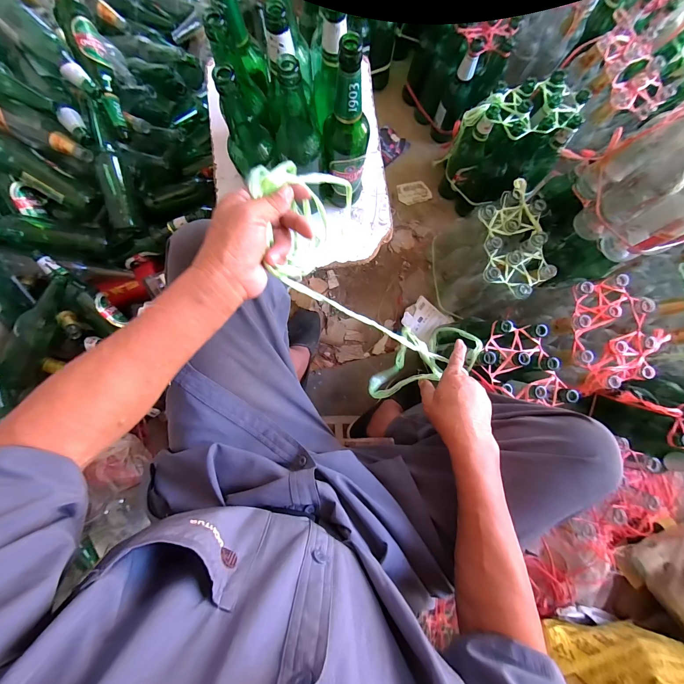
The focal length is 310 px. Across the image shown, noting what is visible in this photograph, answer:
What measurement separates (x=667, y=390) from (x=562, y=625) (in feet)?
1.81

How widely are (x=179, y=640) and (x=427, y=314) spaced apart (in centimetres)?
75.7

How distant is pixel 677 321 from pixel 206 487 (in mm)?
961

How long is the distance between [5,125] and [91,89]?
0.19 m

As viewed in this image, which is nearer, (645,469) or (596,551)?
(645,469)

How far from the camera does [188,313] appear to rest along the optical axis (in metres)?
0.29

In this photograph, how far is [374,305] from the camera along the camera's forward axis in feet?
2.81

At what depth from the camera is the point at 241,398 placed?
0.41 m

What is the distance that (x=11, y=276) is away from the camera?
64.7 centimetres

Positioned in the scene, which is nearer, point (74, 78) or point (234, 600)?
point (234, 600)

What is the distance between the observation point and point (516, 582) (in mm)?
315

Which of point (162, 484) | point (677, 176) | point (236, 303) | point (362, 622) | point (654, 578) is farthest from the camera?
point (654, 578)

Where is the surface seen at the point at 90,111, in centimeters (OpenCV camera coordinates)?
(-52.4, -48.1, 64.1)

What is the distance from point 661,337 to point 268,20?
0.84 meters

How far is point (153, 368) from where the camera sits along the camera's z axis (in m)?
0.29

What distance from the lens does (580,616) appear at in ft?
2.25

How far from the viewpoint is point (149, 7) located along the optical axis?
0.84 meters

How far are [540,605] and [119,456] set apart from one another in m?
1.01

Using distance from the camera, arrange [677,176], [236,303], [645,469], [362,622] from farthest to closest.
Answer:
[645,469] > [677,176] > [236,303] > [362,622]

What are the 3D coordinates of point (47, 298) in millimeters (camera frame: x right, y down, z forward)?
(-585, -87, 611)

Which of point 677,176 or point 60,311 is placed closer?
point 677,176

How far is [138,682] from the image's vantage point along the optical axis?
15.7 cm

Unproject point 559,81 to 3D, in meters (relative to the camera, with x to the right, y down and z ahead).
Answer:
(0.465, -0.556, 0.657)
